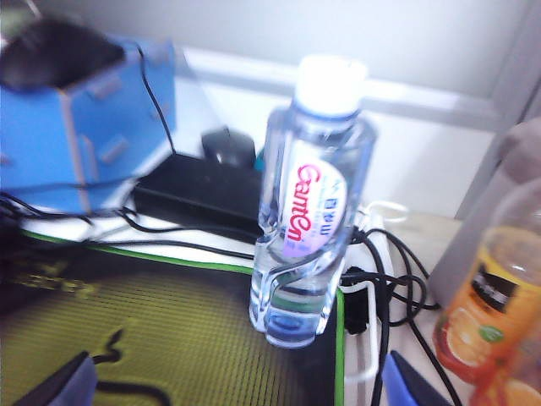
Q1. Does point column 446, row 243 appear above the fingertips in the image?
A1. yes

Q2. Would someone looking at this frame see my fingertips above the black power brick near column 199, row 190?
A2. no

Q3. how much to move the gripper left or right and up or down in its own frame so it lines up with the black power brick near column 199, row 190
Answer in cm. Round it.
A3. 7 centimeters to the left, 10 centimeters down

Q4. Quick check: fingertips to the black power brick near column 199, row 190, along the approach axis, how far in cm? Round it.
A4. 24 centimeters

